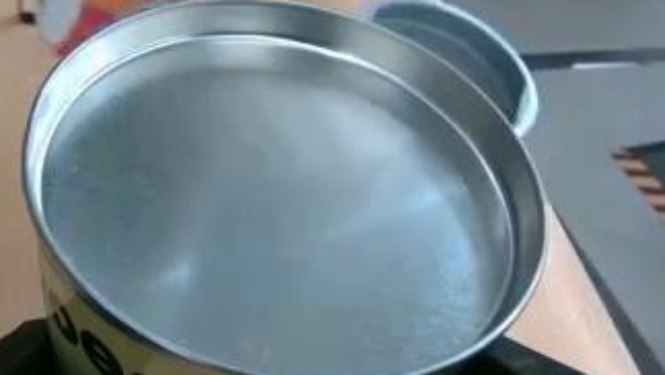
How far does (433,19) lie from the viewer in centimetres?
23.9

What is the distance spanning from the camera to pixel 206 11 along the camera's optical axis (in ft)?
0.340

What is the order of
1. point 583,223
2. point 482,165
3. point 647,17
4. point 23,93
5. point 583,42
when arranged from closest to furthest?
point 482,165
point 23,93
point 583,223
point 583,42
point 647,17

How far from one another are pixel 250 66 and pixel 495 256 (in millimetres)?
46

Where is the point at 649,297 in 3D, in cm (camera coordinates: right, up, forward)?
(76.5, -27.8, 181.0)

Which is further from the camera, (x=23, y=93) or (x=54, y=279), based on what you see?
(x=23, y=93)

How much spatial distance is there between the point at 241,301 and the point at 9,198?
0.329m

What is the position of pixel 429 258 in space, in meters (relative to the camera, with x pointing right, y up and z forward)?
(0.012, -0.009, 0.089)

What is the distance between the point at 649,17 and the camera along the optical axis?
273.8 cm

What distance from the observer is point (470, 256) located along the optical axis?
0.299 ft

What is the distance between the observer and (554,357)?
0.800ft

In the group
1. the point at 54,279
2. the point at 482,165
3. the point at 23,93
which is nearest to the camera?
the point at 54,279

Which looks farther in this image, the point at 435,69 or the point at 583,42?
the point at 583,42

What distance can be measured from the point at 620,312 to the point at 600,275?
102mm

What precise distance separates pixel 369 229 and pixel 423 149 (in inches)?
0.76

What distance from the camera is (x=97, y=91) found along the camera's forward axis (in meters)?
0.092

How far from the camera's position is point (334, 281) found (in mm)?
82

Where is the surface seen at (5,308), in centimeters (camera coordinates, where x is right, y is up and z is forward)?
(-16.7, -6.1, 31.8)

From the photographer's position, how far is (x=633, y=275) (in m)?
1.838

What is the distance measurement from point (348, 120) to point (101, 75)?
3.7 cm

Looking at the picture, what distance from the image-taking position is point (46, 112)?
0.273 ft

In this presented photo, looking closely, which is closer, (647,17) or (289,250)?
(289,250)

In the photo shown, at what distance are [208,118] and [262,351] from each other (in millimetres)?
38
